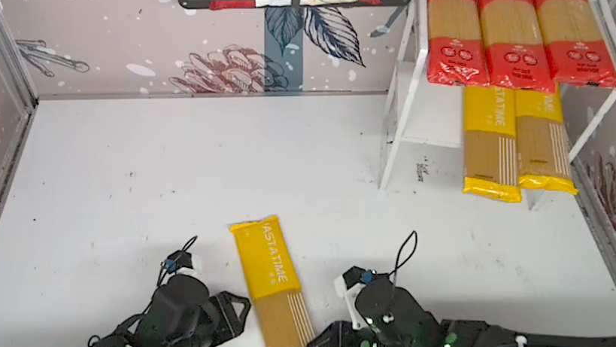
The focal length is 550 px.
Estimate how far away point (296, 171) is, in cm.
109.6
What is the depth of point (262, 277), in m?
0.93
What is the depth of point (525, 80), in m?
0.77
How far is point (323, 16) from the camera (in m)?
1.14
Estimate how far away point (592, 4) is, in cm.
88.5
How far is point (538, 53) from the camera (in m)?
0.80
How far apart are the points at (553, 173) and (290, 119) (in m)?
0.57
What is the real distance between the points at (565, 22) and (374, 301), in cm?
53.2
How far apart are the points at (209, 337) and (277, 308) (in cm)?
16.2
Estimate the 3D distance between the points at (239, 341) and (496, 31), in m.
0.63
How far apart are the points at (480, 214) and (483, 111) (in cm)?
20.5
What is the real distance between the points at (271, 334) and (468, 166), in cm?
41.6
